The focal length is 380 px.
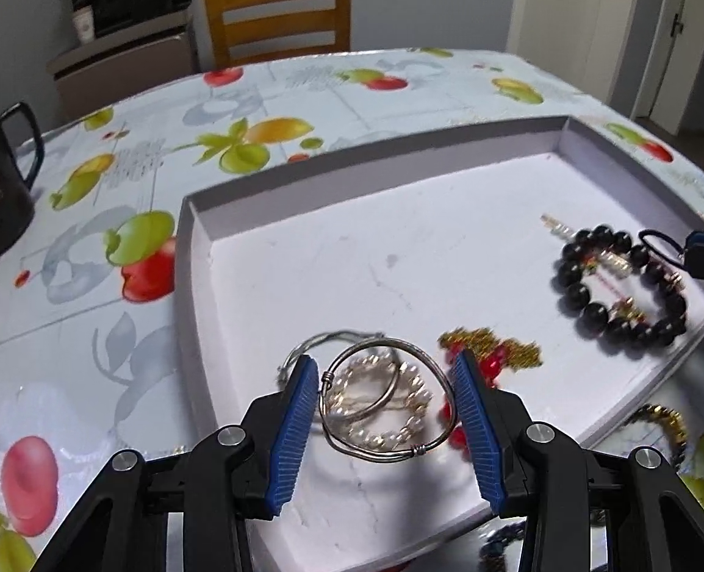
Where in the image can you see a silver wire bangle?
(388,405)

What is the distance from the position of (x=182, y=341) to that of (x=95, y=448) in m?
0.078

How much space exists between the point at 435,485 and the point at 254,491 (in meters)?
0.082

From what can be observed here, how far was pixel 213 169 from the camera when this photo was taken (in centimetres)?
27.0

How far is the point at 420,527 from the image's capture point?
0.112m

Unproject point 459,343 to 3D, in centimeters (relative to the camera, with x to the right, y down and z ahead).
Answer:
(4.7, 2.6, 16.1)

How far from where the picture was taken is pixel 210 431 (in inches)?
4.44

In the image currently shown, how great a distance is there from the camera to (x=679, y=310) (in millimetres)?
149

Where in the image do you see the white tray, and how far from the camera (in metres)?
(376,173), 0.224 metres

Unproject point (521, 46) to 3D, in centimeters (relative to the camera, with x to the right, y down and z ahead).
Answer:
(76.1, -111.1, 134.7)

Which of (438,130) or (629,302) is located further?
(438,130)

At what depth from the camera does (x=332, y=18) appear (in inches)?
34.48

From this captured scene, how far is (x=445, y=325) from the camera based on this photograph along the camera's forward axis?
170 millimetres

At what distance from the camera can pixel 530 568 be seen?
4.3cm

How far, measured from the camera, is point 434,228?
0.212 metres

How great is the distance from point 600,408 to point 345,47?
1.124 metres

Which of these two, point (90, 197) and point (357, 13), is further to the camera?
point (357, 13)

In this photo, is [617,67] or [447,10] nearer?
[447,10]

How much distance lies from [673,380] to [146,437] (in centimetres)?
25.8
